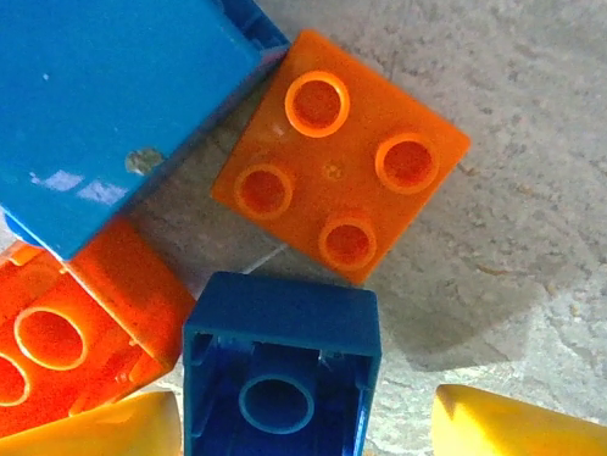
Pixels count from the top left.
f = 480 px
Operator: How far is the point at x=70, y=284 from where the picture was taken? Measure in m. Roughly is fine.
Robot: 0.08m
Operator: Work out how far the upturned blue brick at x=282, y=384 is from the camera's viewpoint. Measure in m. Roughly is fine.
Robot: 0.09m
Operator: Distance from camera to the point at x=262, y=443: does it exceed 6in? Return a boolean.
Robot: False
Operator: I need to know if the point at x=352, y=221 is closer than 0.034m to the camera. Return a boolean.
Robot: False
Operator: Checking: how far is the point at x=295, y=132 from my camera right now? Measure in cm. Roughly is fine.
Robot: 7cm
